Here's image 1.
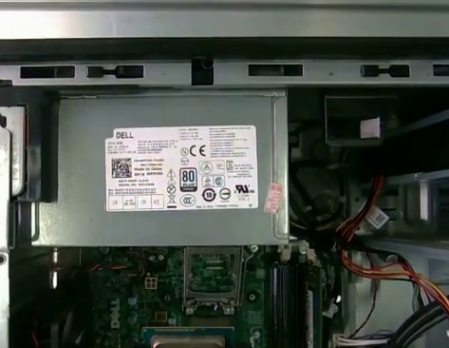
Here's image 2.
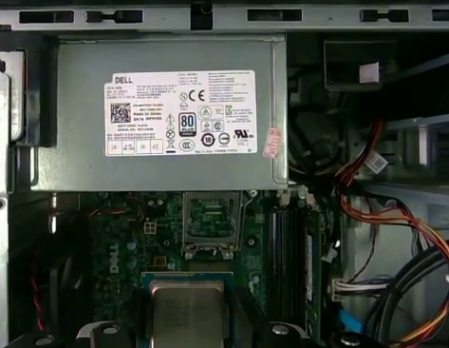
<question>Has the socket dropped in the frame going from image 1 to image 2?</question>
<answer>no</answer>
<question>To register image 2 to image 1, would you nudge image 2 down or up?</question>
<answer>down</answer>
